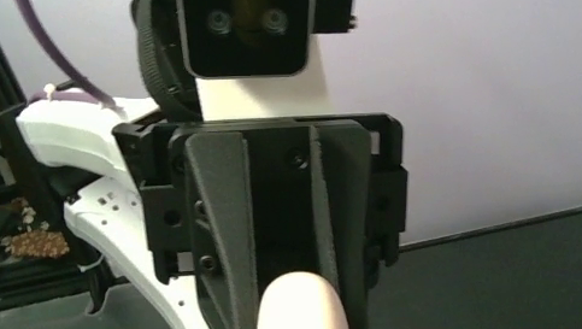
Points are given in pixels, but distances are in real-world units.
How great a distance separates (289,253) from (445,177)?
1.983 feet

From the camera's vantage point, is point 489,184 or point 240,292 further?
point 489,184

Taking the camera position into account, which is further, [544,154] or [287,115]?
[544,154]

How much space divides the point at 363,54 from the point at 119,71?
30.8 cm

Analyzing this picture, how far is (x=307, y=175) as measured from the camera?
0.185 m

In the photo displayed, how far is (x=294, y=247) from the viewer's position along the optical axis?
0.190 m

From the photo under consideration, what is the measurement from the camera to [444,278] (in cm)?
67.3

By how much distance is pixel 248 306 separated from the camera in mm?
146

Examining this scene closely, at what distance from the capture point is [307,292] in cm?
13.1

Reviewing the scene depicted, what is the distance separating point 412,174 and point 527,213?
20.3cm

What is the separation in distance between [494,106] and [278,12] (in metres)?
0.610

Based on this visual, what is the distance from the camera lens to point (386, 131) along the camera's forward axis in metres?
0.205

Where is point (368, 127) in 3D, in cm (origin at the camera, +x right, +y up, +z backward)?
(3.0, 1.5, -20.5)

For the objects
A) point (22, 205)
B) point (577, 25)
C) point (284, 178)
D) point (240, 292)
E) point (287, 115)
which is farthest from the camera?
point (22, 205)

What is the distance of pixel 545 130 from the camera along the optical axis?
0.730 metres

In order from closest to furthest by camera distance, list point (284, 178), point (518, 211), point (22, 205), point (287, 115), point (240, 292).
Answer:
point (240, 292)
point (284, 178)
point (287, 115)
point (518, 211)
point (22, 205)

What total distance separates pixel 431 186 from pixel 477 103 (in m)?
0.135

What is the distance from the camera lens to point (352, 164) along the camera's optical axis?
174 millimetres

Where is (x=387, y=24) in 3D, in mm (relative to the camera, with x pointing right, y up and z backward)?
(120, 173, -653)

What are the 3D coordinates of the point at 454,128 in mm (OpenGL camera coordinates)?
(227, 50, -719)

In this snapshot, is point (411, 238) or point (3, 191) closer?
point (411, 238)

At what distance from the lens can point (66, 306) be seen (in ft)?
2.586

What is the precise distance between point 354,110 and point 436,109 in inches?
4.41
